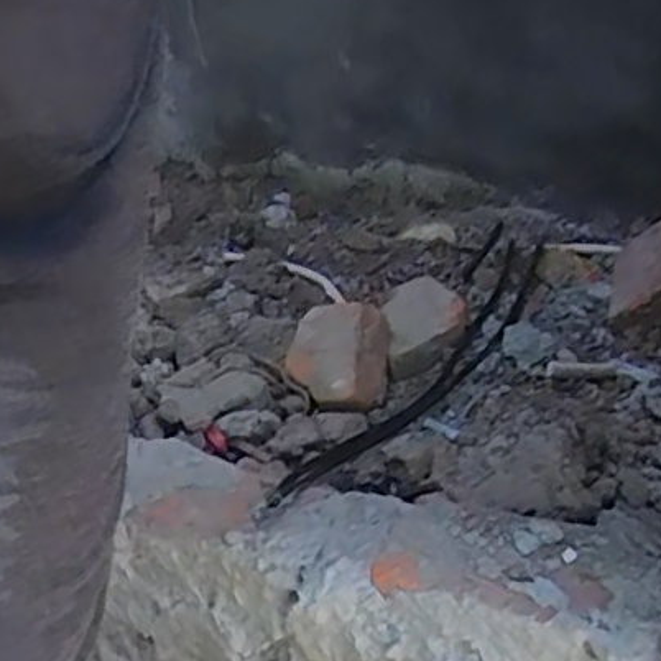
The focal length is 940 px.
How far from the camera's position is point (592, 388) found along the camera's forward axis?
794 millimetres

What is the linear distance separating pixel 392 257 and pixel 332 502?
0.442 meters

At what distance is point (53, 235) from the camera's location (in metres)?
0.300

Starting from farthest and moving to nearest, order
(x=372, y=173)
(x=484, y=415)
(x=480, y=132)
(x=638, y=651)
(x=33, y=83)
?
(x=372, y=173) > (x=480, y=132) > (x=484, y=415) > (x=638, y=651) > (x=33, y=83)

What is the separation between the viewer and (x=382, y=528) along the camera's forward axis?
0.583m

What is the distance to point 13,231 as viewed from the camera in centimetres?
29.9

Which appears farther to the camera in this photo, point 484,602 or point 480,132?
point 480,132

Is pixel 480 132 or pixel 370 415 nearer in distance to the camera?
pixel 370 415

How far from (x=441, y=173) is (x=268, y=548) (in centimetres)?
58.8

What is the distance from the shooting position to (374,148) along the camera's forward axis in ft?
3.412

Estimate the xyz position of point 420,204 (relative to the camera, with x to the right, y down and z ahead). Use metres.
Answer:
(0.100, -0.140, 1.052)

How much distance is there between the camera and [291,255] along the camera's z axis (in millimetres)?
1031

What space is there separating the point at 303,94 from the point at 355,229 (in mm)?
175

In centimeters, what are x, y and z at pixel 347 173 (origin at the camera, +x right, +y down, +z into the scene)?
(2.0, -17.8, 107.6)

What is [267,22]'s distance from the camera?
1.093 m

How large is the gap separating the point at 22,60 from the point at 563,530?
41.0cm

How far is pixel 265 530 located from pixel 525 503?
0.574 feet

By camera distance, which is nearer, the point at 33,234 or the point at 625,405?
the point at 33,234

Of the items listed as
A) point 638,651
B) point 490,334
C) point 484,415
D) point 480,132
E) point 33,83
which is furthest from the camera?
point 480,132

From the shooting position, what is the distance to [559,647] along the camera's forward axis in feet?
1.660

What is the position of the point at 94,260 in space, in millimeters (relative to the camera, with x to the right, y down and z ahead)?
(-78, -23, 314)

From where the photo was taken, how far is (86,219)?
0.306 meters

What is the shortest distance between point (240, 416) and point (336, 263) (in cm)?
29.7
